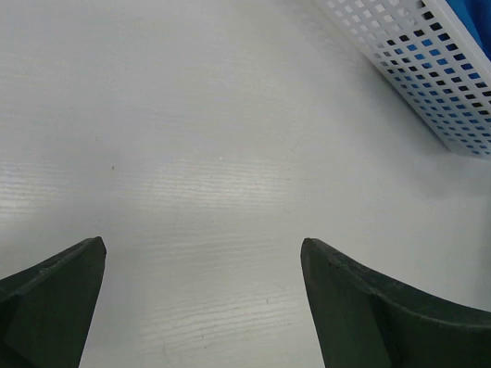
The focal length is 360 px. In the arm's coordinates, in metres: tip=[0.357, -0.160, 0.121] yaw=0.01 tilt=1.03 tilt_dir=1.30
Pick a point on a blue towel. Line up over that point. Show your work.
Blue towel: at (480, 3)
Where the gripper would land: (141, 241)
Error right in the image ≈ 0.351 m
Error up in the image ≈ 0.249 m
Image right, in the arm's axes = (cos(yaw), sin(yaw)) = (cos(0.01), sin(0.01)) = (1.000, 0.010)
Image up, in the arm's axes = (-sin(yaw), cos(yaw)) = (-0.010, 1.000)
Move = error right × image right + error up × image up = 0.351 × (1.000, 0.010) + 0.249 × (-0.010, 1.000) = (0.349, 0.253) m
New position = tip + move = (0.357, -0.160) + (0.349, 0.253) = (0.706, 0.093) m
Length of the move = √(0.349² + 0.253²) = 0.431 m
Already lined up (within 0.02 m)? 0.431 ≥ 0.02, so no
